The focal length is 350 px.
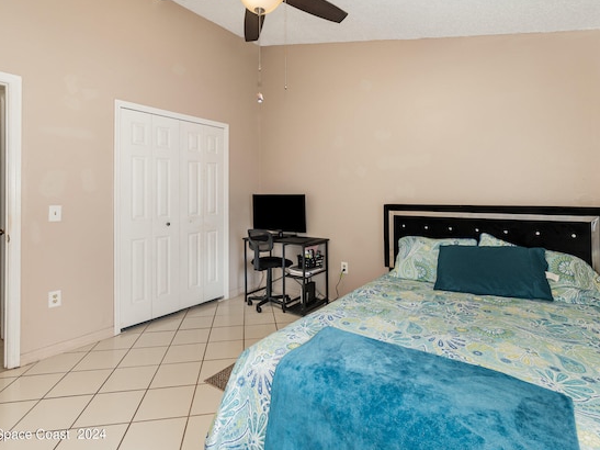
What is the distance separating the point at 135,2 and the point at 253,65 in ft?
5.04

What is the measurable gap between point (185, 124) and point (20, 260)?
1877 mm

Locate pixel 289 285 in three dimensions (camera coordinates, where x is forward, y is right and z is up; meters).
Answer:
(4.28, -0.13, -0.75)

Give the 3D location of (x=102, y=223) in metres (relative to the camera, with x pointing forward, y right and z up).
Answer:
(2.96, -1.67, 0.01)

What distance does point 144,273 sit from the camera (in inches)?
130

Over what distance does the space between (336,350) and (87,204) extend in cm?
245

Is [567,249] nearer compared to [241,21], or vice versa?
[567,249]

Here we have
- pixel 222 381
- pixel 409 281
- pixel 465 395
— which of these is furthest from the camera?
pixel 409 281

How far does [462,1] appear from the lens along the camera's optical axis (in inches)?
98.3

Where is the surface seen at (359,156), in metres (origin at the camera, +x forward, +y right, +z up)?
(3.65, 0.63, 0.72)

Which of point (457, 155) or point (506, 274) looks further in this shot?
point (457, 155)

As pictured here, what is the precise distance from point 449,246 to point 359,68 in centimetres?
209

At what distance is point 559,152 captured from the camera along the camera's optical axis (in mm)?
2716

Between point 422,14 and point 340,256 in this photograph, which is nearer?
point 422,14

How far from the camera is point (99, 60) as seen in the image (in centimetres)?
285

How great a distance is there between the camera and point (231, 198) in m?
4.13

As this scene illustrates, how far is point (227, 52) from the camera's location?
3.95 metres

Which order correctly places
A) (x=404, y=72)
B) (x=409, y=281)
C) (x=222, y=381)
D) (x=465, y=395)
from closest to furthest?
(x=465, y=395)
(x=222, y=381)
(x=409, y=281)
(x=404, y=72)

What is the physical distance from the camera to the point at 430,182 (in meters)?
3.27

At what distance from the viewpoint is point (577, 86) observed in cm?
264

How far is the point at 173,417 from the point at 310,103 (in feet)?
10.7

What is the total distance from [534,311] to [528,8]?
83.0 inches

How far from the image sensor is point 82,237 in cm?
283
